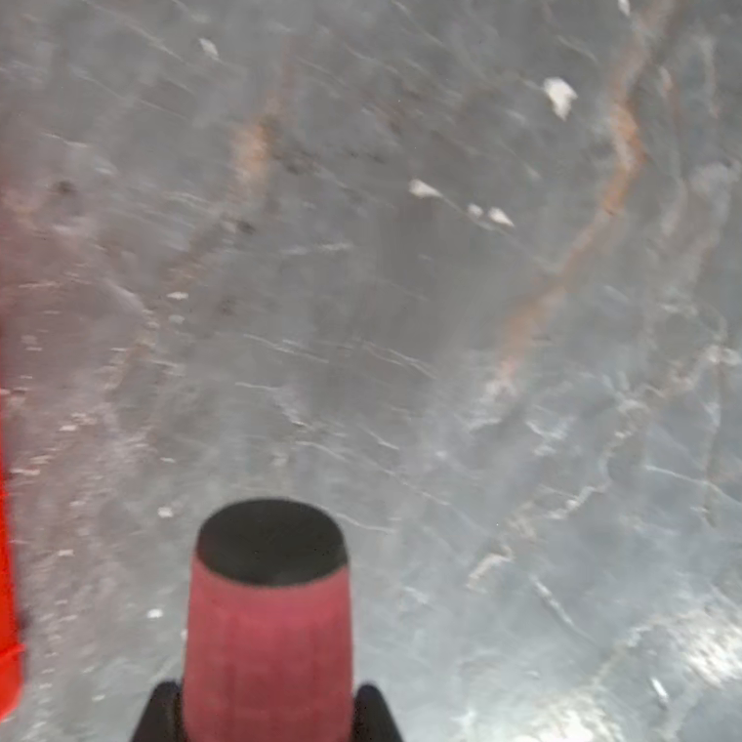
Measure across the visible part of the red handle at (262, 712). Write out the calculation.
Physical size ≈ 1.9 cm
Edges: (183, 712), (351, 712)
Size in the image = 351 − 183 = 168 px
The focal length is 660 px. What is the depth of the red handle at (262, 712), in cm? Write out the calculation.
Depth = focal length × physical size ÷ size in the image = 660 × 1.9 ÷ 168 = 7.5 cm
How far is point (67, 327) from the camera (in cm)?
22.5
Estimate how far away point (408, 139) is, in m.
0.206
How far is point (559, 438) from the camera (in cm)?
19.2
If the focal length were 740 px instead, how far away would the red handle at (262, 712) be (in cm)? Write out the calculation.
Depth = focal length × physical size ÷ size in the image = 740 × 1.9 ÷ 168 = 8.4 cm
